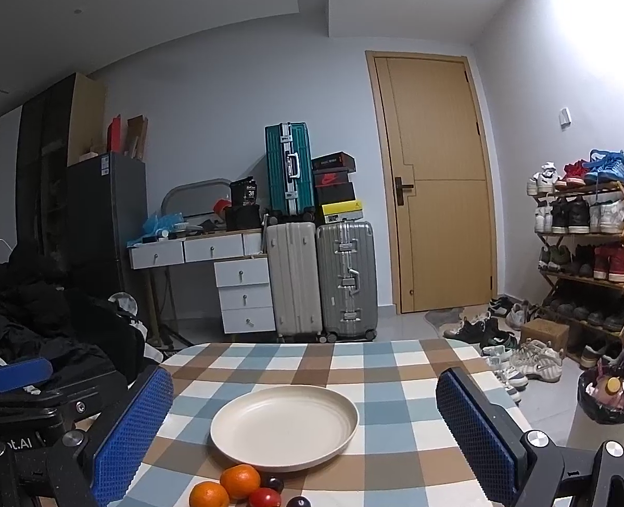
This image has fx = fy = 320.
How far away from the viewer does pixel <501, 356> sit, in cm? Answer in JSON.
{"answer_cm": 123.4}
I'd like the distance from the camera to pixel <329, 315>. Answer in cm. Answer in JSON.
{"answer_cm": 198.3}
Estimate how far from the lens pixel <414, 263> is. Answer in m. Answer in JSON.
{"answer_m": 2.472}
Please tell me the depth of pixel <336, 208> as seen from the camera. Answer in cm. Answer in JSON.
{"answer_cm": 206.9}
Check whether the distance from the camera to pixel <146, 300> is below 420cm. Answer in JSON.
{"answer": true}
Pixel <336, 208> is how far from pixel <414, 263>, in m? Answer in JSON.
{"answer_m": 0.847}
